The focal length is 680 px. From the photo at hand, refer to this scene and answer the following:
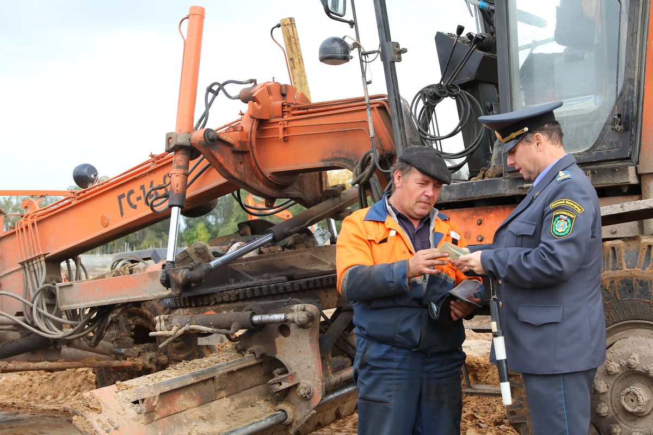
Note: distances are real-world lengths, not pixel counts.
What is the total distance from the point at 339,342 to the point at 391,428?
170 cm

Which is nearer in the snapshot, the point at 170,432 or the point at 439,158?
the point at 439,158

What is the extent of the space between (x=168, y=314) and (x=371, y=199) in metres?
1.57

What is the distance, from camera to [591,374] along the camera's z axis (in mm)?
2611

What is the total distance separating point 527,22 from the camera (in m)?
3.53

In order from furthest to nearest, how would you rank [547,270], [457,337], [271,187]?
[271,187]
[457,337]
[547,270]

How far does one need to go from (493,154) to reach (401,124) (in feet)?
1.96

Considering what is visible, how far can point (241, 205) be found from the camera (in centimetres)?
527

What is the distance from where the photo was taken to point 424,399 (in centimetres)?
297

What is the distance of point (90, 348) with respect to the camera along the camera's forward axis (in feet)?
19.0

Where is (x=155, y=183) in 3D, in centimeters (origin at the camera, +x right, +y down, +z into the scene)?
(-134, -27, 538)

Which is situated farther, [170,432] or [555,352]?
[170,432]

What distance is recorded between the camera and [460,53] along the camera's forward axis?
4.04 meters

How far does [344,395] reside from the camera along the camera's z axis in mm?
4344

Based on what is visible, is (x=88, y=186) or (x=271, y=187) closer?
(x=271, y=187)

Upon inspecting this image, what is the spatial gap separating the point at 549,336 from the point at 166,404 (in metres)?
2.12

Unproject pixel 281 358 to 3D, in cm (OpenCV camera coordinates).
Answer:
(-27, 85, 409)

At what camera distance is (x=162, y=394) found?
3674 millimetres

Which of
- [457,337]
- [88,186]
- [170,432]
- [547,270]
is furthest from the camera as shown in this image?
[88,186]

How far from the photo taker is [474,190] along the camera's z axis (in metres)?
3.68

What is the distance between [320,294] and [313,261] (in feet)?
1.34

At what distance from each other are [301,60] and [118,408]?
3793 millimetres

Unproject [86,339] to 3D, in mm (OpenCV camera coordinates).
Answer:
(-2052, 1044, 5844)
